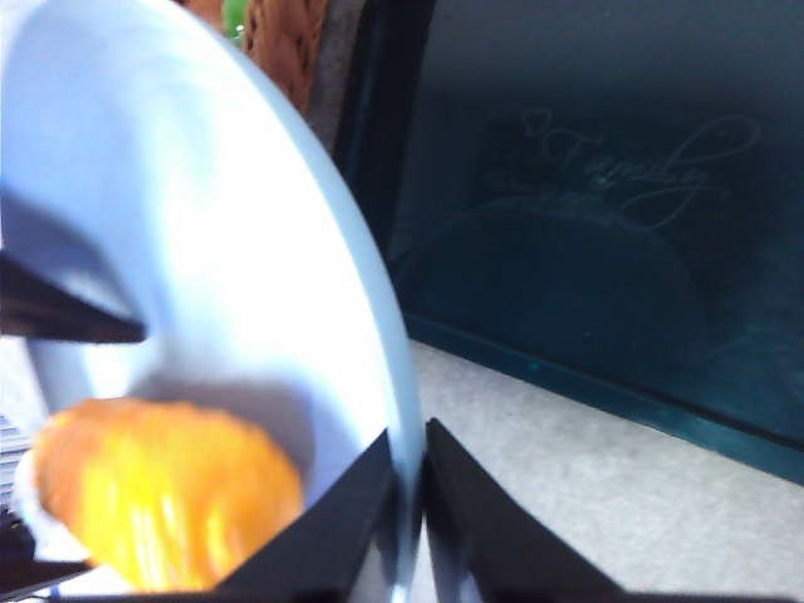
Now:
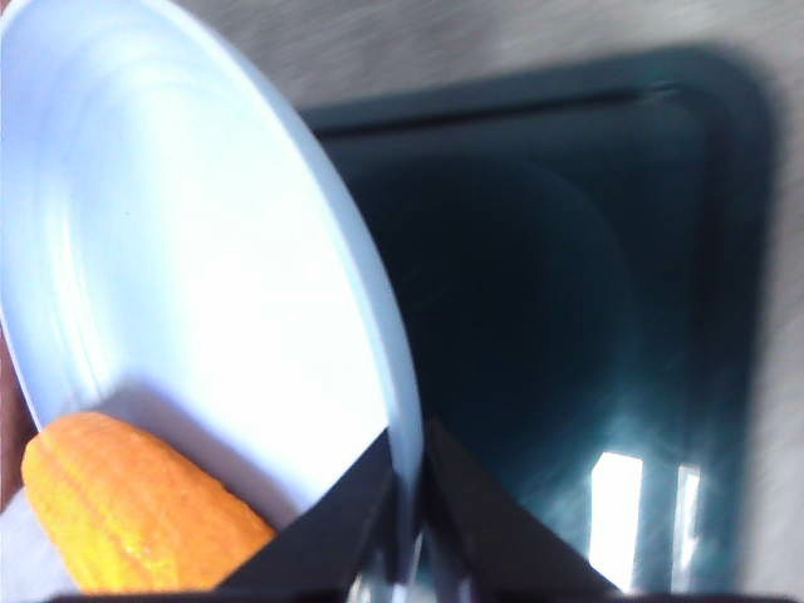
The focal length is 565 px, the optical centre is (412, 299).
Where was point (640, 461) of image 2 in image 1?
out of view
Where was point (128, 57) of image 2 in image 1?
out of view
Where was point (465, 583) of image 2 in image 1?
on the gripper
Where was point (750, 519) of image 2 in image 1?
out of view
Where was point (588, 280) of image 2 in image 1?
out of view
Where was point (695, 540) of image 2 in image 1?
out of view
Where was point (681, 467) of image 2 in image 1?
out of view
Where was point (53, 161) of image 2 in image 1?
out of view
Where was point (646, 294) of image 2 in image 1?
out of view
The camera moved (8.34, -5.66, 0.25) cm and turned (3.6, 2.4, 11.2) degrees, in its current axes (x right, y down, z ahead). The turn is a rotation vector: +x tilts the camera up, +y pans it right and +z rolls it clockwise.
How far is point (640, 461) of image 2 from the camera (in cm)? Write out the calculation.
Same point in image 1: out of view, so can't triangulate
Estimated depth ~ 15.6 cm
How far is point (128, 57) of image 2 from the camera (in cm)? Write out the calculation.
Same point in image 1: out of view, so can't triangulate
Estimated depth ~ 14.1 cm
